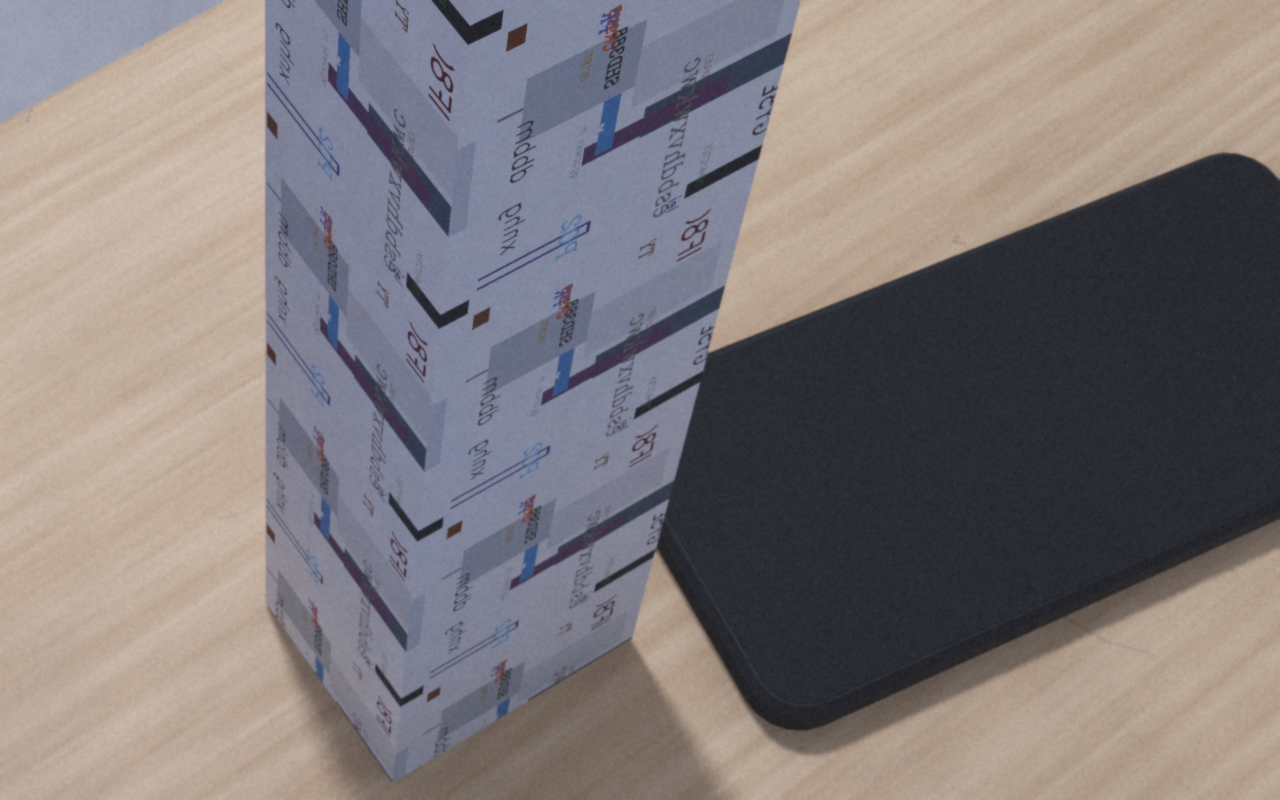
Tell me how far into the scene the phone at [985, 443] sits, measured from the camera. 49.0 centimeters
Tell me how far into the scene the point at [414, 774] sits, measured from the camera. 45.3 centimeters
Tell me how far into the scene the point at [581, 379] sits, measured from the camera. 36.9 centimeters
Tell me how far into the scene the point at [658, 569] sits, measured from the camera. 47.8 centimeters
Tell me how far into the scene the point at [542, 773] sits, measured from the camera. 45.6 centimeters
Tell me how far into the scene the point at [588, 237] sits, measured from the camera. 33.6 centimeters
